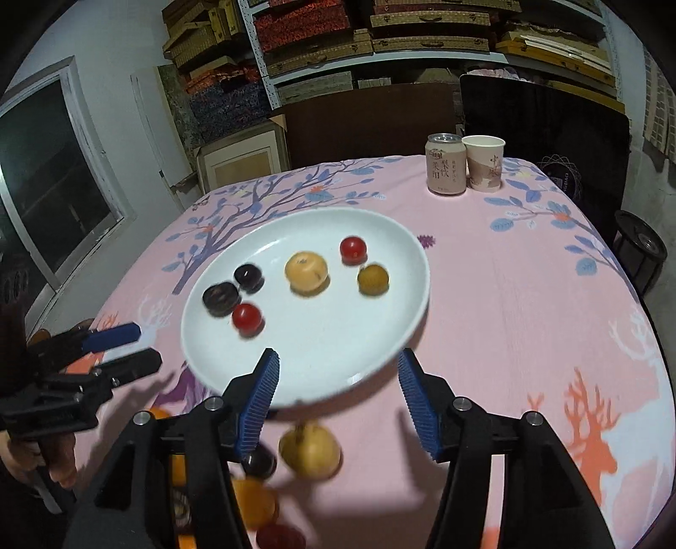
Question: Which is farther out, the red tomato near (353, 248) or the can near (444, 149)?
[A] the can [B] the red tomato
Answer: [A] the can

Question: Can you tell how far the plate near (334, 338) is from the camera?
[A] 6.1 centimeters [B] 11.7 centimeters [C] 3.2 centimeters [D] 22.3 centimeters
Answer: [D] 22.3 centimeters

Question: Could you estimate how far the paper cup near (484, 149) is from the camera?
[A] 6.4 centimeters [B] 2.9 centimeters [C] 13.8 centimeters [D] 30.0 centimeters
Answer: [D] 30.0 centimeters

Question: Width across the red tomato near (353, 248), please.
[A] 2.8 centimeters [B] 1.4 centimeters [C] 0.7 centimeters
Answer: [A] 2.8 centimeters

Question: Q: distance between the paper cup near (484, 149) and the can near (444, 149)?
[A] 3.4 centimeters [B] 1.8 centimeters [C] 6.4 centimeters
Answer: [C] 6.4 centimeters

